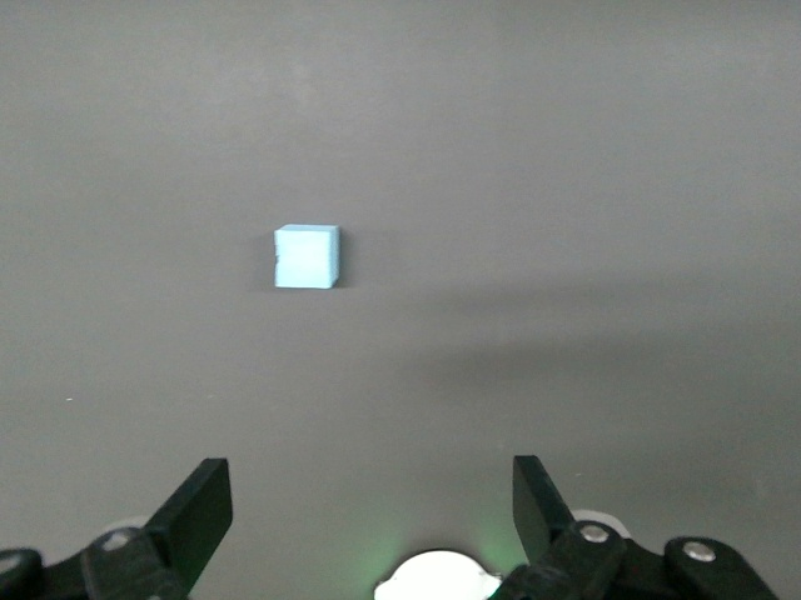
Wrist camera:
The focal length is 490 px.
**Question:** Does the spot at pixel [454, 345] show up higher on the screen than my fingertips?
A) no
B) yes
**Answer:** B) yes

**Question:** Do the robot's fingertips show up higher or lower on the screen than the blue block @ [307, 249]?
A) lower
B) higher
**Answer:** A) lower

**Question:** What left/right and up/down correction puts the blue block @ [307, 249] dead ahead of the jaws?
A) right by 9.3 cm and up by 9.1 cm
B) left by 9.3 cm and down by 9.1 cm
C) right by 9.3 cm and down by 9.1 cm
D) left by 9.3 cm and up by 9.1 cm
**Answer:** D) left by 9.3 cm and up by 9.1 cm

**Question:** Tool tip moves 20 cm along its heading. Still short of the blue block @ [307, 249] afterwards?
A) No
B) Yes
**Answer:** B) Yes

